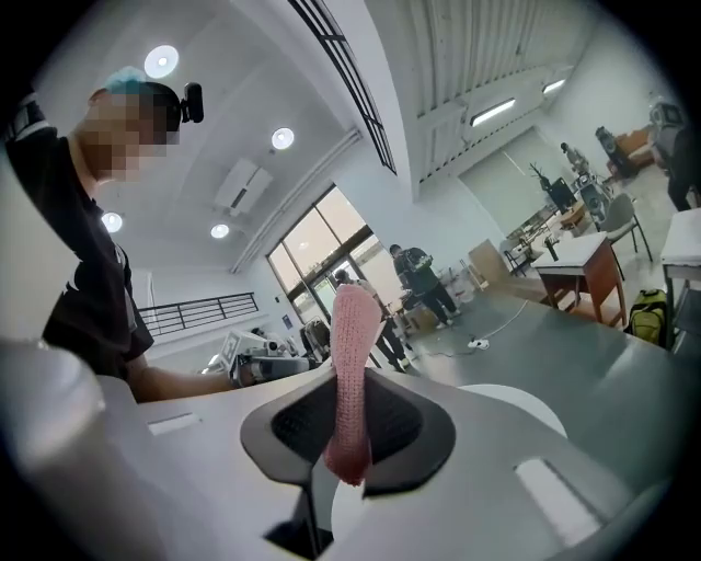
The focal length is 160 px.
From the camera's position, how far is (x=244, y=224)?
15.744 feet

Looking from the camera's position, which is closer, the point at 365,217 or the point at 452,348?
the point at 452,348

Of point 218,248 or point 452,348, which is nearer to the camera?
point 452,348

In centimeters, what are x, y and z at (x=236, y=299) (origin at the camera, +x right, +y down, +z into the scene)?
(-395.4, 44.2, 514.7)

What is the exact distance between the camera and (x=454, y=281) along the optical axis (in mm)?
2988

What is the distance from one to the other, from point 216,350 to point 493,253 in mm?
7813

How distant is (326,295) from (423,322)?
2994mm

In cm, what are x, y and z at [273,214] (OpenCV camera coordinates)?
(-230.1, -222.7, 455.2)

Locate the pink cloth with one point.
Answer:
(351, 352)

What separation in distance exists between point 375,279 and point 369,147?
3.730 meters

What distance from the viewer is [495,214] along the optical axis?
2891 mm

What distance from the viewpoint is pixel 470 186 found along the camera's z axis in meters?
3.066

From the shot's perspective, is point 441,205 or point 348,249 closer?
point 441,205

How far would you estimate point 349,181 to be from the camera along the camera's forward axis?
414.0 cm

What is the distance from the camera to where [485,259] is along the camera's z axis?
2.998 m

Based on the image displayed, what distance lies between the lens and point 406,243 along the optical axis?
12.462 ft

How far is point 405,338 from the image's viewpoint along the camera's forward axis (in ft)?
11.286

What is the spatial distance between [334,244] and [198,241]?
4.568 meters
